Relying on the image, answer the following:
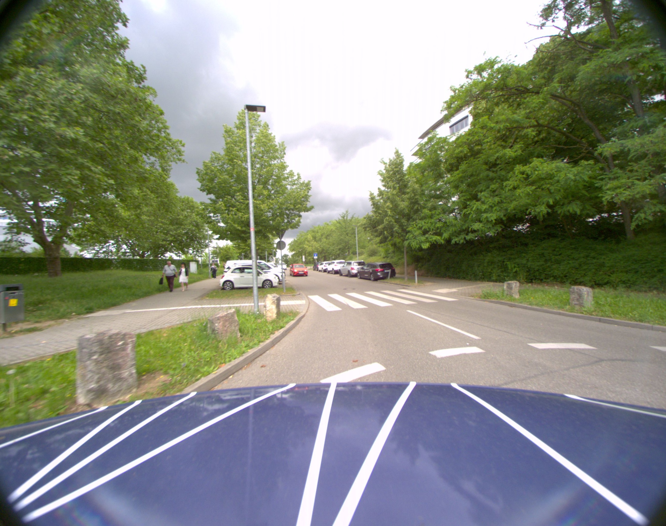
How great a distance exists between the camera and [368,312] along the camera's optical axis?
26.6 ft

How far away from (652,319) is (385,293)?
8.53 m

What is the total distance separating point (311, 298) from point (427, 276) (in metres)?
10.5

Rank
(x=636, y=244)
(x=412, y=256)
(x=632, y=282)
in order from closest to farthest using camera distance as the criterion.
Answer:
(x=632, y=282) → (x=636, y=244) → (x=412, y=256)

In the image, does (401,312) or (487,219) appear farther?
(487,219)

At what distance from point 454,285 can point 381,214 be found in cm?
601

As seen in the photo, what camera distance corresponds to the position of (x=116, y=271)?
21.1 m

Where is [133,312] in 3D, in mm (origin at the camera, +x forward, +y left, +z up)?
(8389, 7195, -1691)

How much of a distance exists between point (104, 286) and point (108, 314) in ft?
19.5

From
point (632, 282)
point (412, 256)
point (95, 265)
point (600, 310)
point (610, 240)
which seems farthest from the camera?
point (95, 265)

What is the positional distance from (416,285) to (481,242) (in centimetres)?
488

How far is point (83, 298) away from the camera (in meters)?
10.1

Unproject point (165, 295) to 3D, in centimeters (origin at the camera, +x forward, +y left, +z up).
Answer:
(1271, 916, -162)

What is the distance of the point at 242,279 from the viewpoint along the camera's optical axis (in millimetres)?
14318

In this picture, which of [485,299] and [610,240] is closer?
[485,299]

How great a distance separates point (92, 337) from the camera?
216 inches

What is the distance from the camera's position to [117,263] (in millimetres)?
24513

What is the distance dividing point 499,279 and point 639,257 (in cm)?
475

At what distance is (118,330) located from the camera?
6.07m

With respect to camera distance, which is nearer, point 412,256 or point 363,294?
point 363,294

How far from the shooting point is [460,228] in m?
12.5

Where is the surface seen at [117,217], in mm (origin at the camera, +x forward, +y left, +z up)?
(21480, 19932, 4425)

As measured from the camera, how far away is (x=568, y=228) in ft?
39.1
